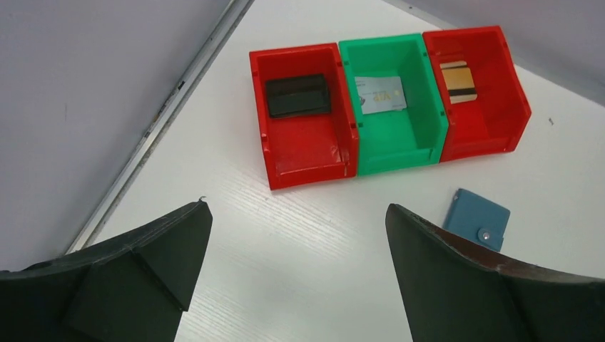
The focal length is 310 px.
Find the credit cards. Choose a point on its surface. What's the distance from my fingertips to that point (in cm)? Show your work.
Where the fingertips would meet: pixel (296, 209), depth ≈ 14.9 cm
Credit cards: pixel (380, 94), depth ≈ 48.3 cm
Forward = object depth - fingertip depth = 48.3 - 14.9 = 33.4 cm
Right of the fingertips ≈ 12.0 cm
Down from the fingertips ≈ -14.2 cm
Total distance = √(forward² + right² + down²) = √(33.4² + 12.0² + (-14.2)²) = 38.2 cm
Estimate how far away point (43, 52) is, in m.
0.278
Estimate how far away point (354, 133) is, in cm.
38.8
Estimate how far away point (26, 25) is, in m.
0.256
